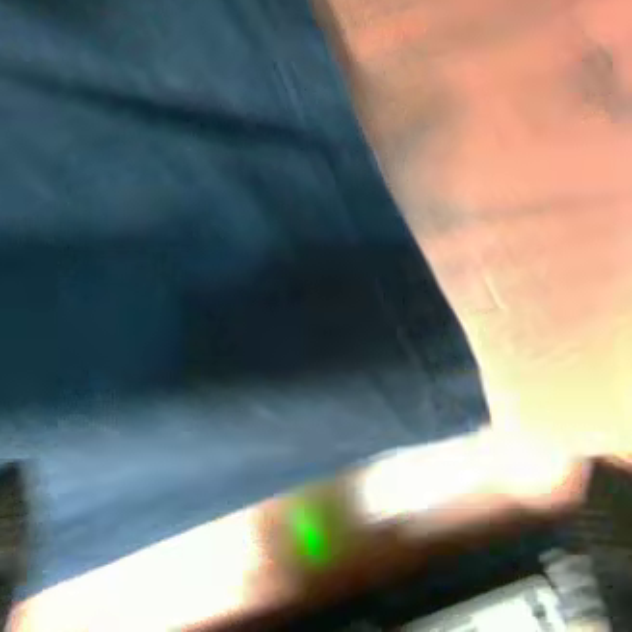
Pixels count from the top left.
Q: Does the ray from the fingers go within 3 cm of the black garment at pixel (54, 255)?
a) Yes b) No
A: b
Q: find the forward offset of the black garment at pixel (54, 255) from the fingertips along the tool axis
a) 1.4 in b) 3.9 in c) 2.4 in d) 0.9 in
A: b
